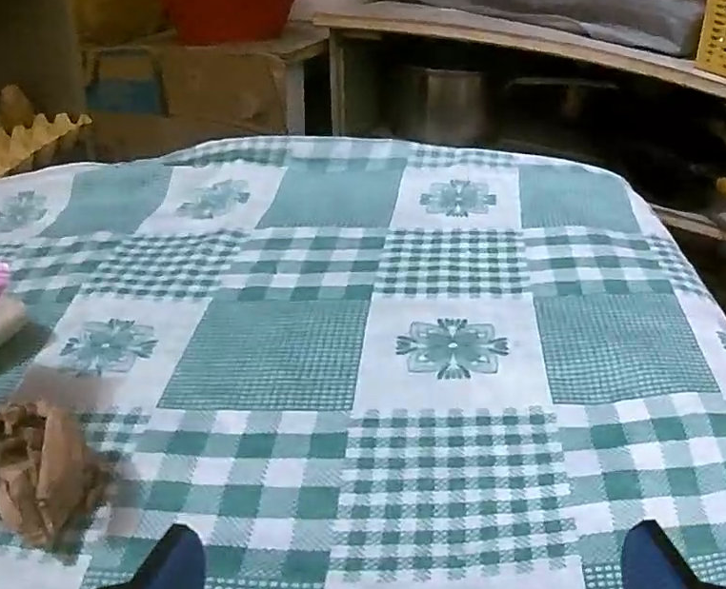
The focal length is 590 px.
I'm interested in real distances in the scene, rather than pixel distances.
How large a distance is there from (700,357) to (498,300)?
0.103 m

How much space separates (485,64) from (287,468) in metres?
0.758

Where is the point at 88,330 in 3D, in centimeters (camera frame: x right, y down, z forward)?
(-13.7, 1.5, 26.9)

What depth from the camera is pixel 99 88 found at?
2.482ft

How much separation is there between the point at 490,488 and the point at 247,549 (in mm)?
85

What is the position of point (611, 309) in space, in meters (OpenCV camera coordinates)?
(0.123, 0.006, 0.274)

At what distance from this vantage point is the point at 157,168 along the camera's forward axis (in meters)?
0.405

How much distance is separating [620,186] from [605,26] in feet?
1.330

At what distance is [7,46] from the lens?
29.22 inches

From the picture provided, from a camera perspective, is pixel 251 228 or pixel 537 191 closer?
pixel 251 228

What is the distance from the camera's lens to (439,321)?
272 millimetres

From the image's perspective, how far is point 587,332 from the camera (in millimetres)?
261

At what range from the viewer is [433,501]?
0.613ft

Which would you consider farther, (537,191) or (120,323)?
(537,191)

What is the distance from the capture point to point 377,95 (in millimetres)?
850

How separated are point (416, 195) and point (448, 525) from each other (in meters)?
0.247

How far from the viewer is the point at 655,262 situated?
311 millimetres

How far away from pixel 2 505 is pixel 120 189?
0.919 feet

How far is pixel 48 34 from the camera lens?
70.3 cm

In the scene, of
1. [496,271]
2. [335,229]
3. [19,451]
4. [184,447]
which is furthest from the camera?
[335,229]

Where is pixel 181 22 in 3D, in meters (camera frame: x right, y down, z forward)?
(-0.258, -0.386, 0.735)

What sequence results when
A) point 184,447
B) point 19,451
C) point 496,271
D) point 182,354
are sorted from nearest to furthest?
point 19,451 < point 184,447 < point 182,354 < point 496,271

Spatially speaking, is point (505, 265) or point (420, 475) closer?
point (420, 475)
